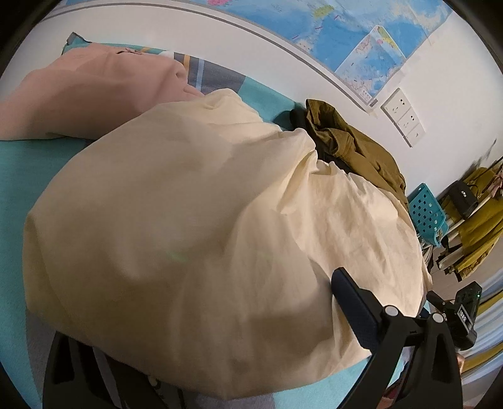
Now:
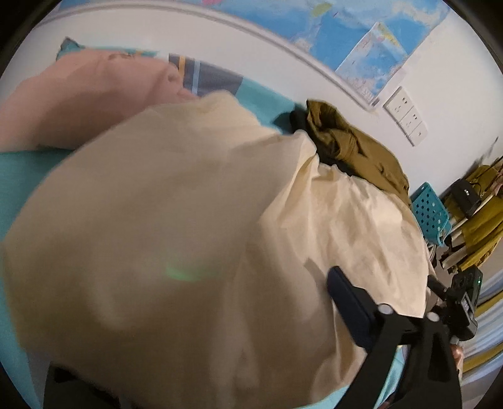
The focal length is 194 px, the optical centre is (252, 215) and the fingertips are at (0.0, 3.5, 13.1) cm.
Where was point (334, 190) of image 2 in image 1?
[331, 182]
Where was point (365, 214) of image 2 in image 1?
[361, 206]
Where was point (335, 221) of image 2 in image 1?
[333, 211]
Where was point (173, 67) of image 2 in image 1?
[180, 64]
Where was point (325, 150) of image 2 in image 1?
[323, 147]
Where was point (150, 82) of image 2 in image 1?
[158, 77]
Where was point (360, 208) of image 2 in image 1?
[357, 200]
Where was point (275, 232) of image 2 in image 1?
[270, 215]
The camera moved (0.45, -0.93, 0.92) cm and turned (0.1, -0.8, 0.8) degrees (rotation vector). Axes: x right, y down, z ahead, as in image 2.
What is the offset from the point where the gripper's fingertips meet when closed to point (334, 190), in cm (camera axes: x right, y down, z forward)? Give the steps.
Same point in image 1: (331, 182)
Lens distortion: small
With the camera's turn undone = (331, 182) rotated by (-0.1, 0.8, -0.8) degrees = (334, 181)
Shift in y = 181 − 190 = -9 px, too small to triangulate
Depth ≈ 17.2 cm
Right of the camera ≈ 7.8 cm
Down from the camera ≈ -2.4 cm
From the fingertips = (right, down, depth) − fingertips = (7.8, -2.4, 17.2) − (0.0, 3.5, 13.1) = (7.8, -5.9, 4.1) cm
Between the fingers? no
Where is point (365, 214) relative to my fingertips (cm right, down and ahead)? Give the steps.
Same point in image 1: (361, 206)
Lens distortion: too large to triangulate
Depth ≈ 15.9 cm
Right of the camera ≈ 10.5 cm
Down from the camera ≈ -0.1 cm
From the fingertips = (right, down, depth) − fingertips = (10.5, -0.1, 15.9) − (0.0, 3.5, 13.1) = (10.5, -3.6, 2.8) cm
Between the fingers? no
